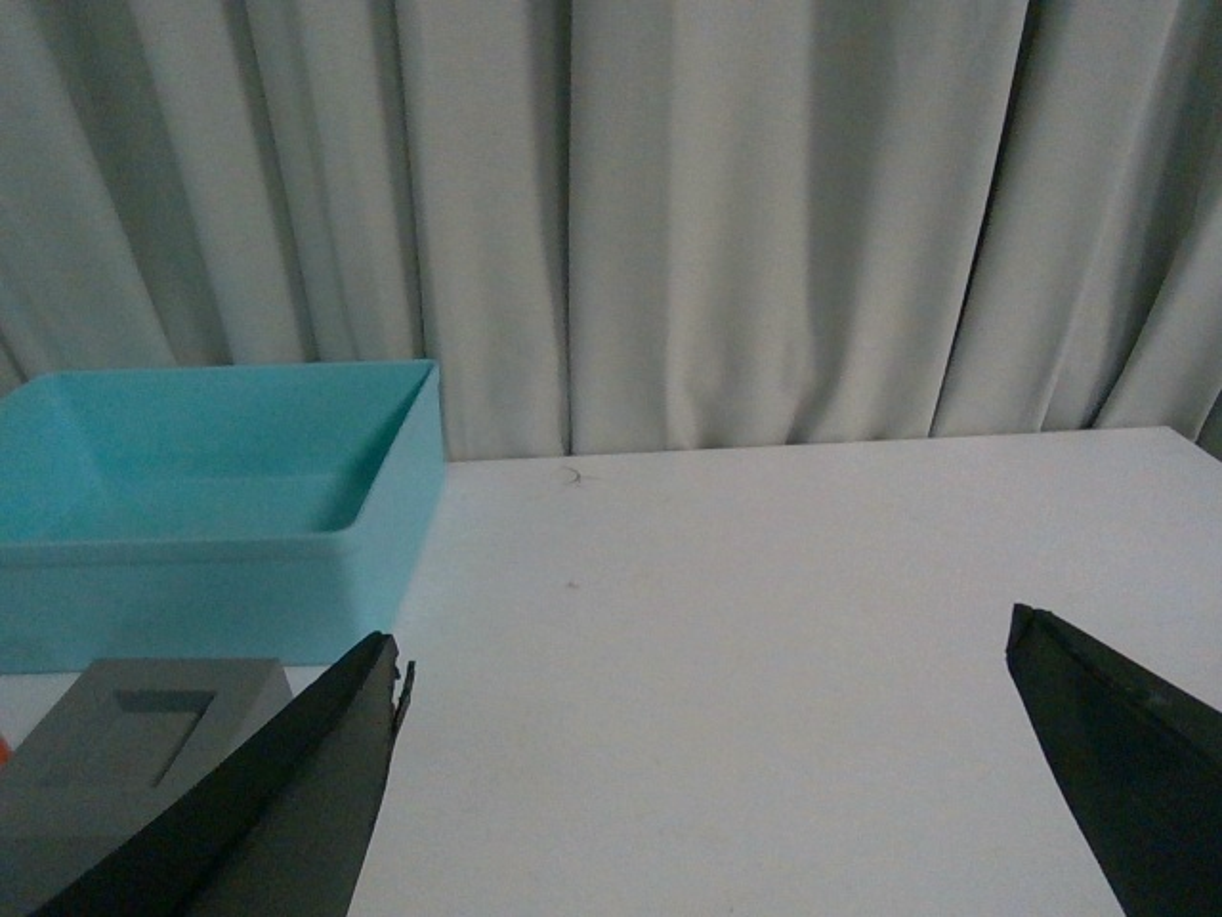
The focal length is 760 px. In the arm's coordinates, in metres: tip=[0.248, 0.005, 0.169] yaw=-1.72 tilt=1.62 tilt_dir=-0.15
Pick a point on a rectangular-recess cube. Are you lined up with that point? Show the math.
Rectangular-recess cube: pixel (136, 753)
Where the gripper would land if lowered vertically: below the image
Offset right in the image ≈ -0.213 m
Offset up in the image ≈ 0.145 m
Image right, in the arm's axes = (cos(yaw), sin(yaw)) = (cos(-1.72), sin(-1.72)) = (-0.149, -0.989)
Image up, in the arm's axes = (-sin(yaw), cos(yaw)) = (0.989, -0.149)
Move = offset right × image right + offset up × image up = -0.213 × (-0.149, -0.989) + 0.145 × (0.989, -0.149) = (0.175, 0.189) m
Target = tip + move = (0.248, 0.005) + (0.175, 0.189) = (0.423, 0.194) m
Distance to move = √(0.175² + 0.189²) = 0.258 m
Lined up (within 0.02 m)? 0.258 ≥ 0.02, so no
